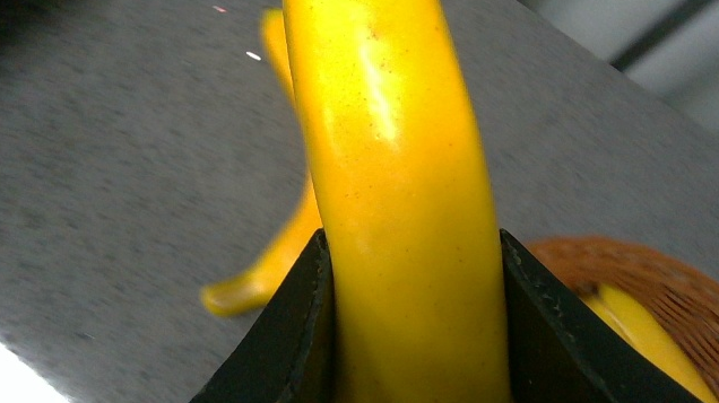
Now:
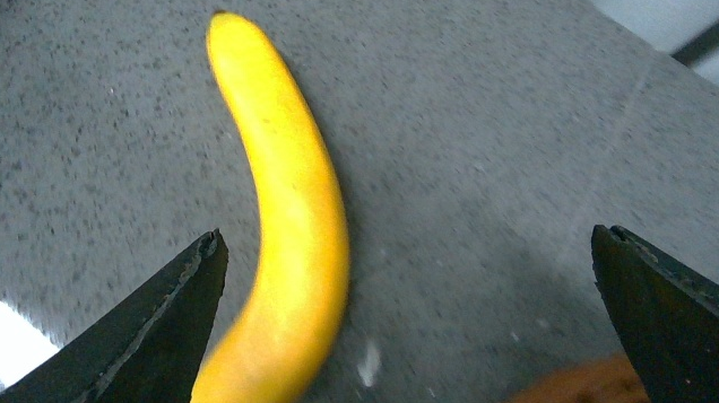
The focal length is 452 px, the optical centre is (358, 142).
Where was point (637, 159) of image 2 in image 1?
[579, 136]
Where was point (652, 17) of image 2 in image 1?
[595, 33]
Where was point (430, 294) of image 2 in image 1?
hidden
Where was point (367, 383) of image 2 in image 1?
hidden
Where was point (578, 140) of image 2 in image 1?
[536, 119]
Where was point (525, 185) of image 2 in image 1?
[496, 149]
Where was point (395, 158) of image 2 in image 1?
hidden
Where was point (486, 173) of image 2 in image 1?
hidden
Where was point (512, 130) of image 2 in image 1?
[487, 109]
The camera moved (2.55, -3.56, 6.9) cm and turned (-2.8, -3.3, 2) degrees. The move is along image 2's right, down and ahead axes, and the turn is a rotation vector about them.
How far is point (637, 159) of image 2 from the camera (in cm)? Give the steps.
In image 1: (579, 136)
Lens distortion: small
With the camera's turn undone = (579, 136) rotated by (2.8, 3.3, -2) degrees = (612, 105)
Shift in y = 105 − 159 = -54 px
Pixels from centre = 105 − 142 = -37 px
Depth = (focal length × move down − pixels from centre × move ahead) ÷ shift = (452 × (-3.56) − (-37) × 6.9) ÷ (-54) = (-1609.12 − (-255.3)) ÷ (-54) = -1353.82 ÷ (-54) = 25.1 cm
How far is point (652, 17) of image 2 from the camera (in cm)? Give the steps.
In image 1: (595, 33)
Lens distortion: small
With the camera's turn undone = (595, 33) rotated by (2.8, 3.3, -2) degrees = (628, -4)
Shift in x = 628 − 652 = -24 px
Pixels from centre = 628 − 358 = 270 px
Depth = (focal length × move right − pixels from centre × move ahead) ÷ shift = (452 × 2.55 − 270 × 6.9) ÷ (-24) = (1152.6 − 1863) ÷ (-24) = -710.4 ÷ (-24) = 29.6 cm
